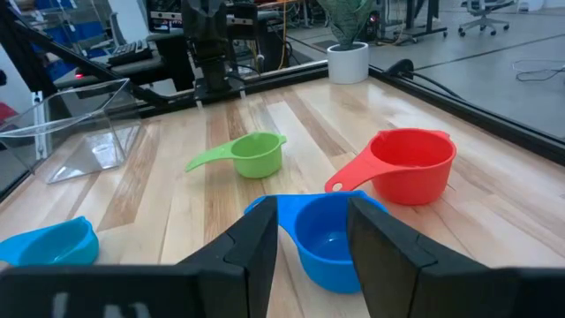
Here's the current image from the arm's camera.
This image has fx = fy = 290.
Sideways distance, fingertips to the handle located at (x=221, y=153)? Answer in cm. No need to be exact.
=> Left by 10 cm
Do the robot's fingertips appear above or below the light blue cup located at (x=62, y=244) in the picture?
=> Above
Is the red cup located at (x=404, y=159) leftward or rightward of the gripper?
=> Right
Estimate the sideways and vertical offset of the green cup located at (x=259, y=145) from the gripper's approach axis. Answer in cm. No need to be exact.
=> Left by 5 cm, then down by 6 cm
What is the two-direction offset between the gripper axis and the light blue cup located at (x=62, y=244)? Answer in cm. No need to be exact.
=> Left by 25 cm, then down by 13 cm
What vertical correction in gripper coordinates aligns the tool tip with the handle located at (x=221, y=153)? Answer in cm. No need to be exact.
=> Down by 7 cm
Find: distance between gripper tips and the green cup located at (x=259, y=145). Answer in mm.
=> 290 mm
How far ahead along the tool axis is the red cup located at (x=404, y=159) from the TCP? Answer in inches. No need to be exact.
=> 8 in
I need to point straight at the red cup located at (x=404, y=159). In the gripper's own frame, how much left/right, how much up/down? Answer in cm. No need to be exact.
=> Right by 12 cm, then down by 6 cm
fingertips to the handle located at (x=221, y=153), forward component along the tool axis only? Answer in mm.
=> 256 mm
